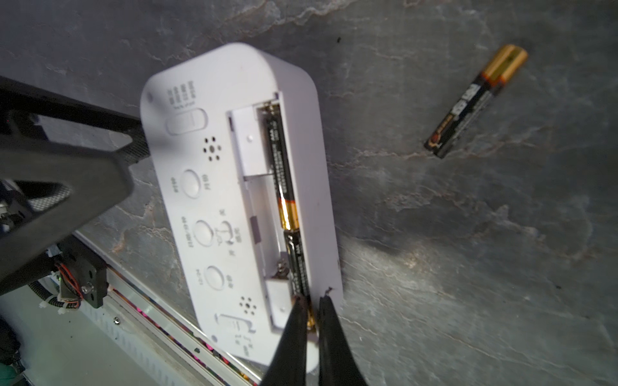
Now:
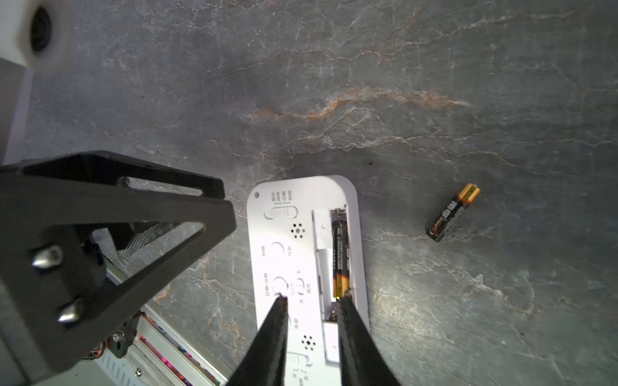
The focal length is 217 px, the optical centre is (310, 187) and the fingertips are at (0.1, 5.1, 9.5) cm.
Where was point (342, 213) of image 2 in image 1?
[275, 111]
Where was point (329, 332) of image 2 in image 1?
[274, 293]
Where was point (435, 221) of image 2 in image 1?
[439, 125]
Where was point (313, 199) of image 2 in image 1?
[226, 91]
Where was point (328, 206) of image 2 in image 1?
[251, 100]
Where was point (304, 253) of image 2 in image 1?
[225, 184]
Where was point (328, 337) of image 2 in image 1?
[273, 299]
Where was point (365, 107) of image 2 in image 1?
out of view
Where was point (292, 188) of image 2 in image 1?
[193, 77]
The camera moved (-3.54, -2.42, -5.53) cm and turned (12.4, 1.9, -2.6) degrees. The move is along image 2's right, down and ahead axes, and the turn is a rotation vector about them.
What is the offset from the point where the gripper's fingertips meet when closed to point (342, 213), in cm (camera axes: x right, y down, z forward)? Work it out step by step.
Same point in image 1: (275, 111)
Lens distortion: small
Without the rotation = (275, 111) rotated by (-12.4, -1.9, 2.6) degrees = (272, 159)
Parallax in x = 272 - 342 = -70 px
Pixels from centre = 272 - 310 = -38 px
Depth = (focal length · move right - pixels from centre · move ahead) / parallax = (217 · (-3.54) - (-38) · (-5.53)) / (-70) = (-768.18 - 210.14) / (-70) = -978.32 / (-70) = 14.0 cm
Right of the camera ≈ 2.0 cm
Down from the camera ≈ 1.5 cm
Offset = (right, down, depth) - fingertips = (2.0, 1.5, 14.0) - (0.1, 5.1, 9.5) = (1.9, -3.6, 4.5) cm
Would the fingertips close on that exact spot? no
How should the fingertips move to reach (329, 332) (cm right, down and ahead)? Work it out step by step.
Same point in image 1: (274, 293)
Lens distortion: small
Without the rotation = (274, 293) rotated by (-12.4, -1.9, 2.6) degrees = (254, 358)
Parallax in x = 254 - 329 = -75 px
Pixels from centre = 254 - 310 = -56 px
Depth = (focal length · move right - pixels from centre · move ahead) / parallax = (217 · (-3.54) - (-56) · (-5.53)) / (-75) = (-768.18 - 309.68) / (-75) = -1077.86 / (-75) = 14.4 cm
Right of the camera ≈ 1.2 cm
Down from the camera ≈ 9.0 cm
Offset = (right, down, depth) - fingertips = (1.2, 9.0, 14.4) - (0.1, 5.1, 9.5) = (1.1, 3.9, 4.9) cm
Would the fingertips close on that exact spot? no
